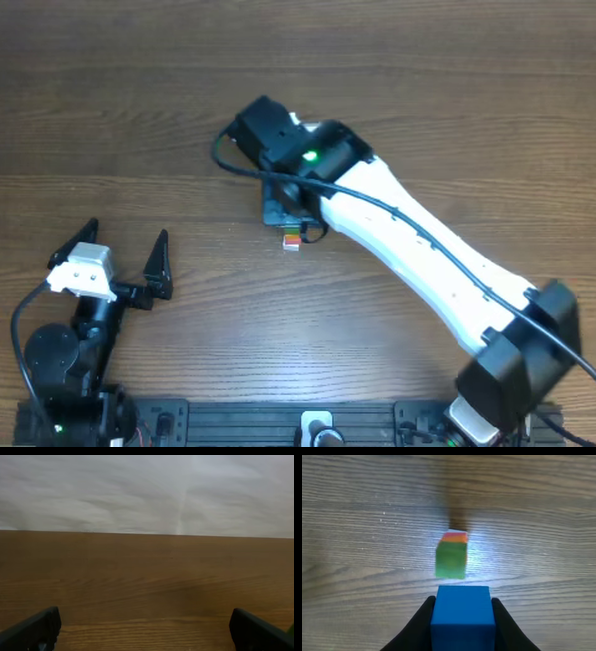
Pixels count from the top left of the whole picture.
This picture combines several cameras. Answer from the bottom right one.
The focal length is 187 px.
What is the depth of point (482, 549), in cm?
25.8
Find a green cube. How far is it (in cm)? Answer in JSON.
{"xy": [451, 560], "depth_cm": 17.4}
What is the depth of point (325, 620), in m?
0.30
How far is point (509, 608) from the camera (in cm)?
28.2
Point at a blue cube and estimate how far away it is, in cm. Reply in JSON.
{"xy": [463, 617], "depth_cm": 7.3}
